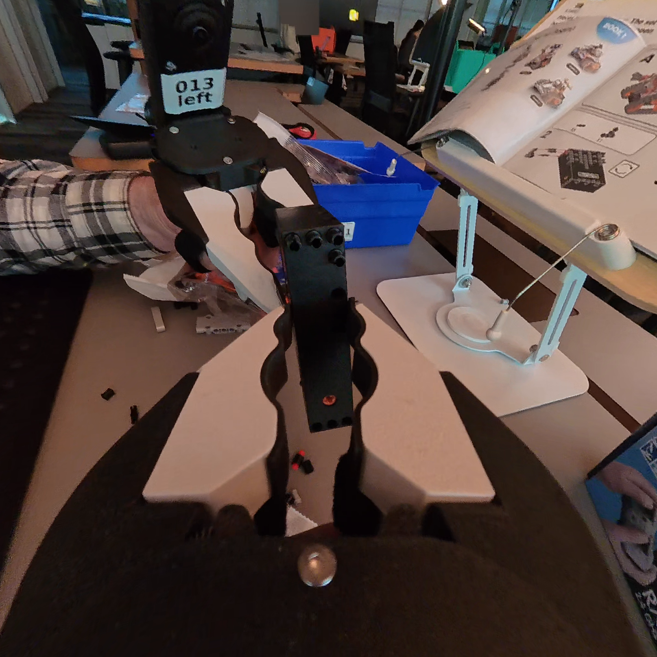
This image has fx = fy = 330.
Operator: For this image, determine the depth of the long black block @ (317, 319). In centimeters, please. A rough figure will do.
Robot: 14 centimetres
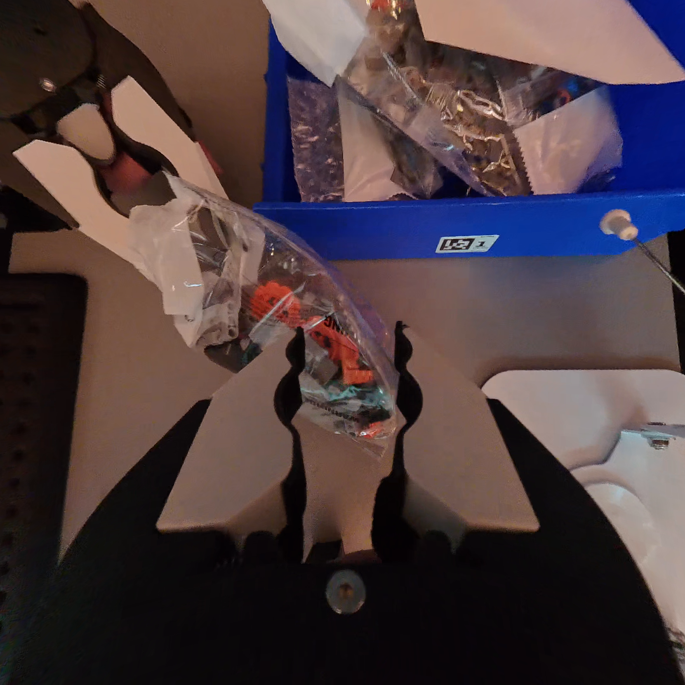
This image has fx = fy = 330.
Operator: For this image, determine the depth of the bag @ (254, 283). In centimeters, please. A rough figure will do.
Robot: 17 centimetres
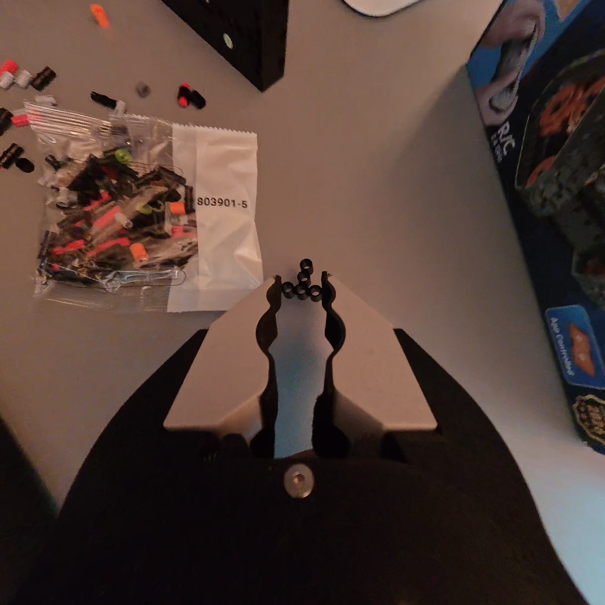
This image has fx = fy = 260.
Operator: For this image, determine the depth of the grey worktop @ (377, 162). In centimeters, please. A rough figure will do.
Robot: 20 centimetres
